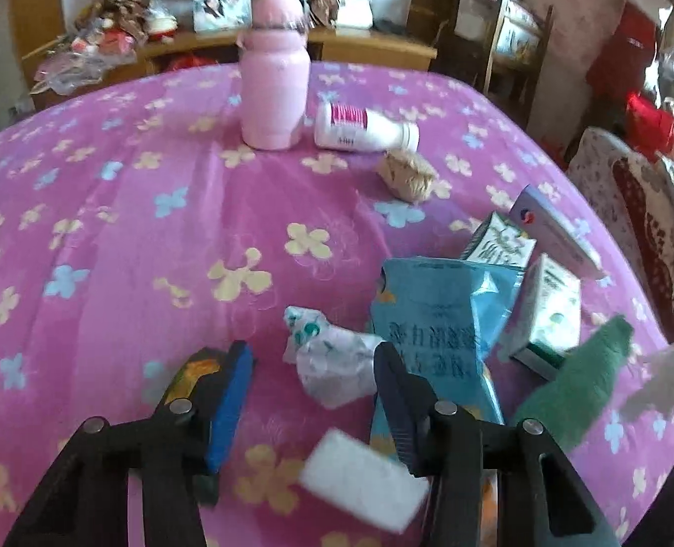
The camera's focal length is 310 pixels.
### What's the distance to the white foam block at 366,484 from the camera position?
~10.8 cm

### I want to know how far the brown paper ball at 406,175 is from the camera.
~25.7 cm

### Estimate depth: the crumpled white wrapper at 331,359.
~14.7 cm

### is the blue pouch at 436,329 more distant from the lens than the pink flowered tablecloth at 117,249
no

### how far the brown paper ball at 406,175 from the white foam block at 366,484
~23.5 cm

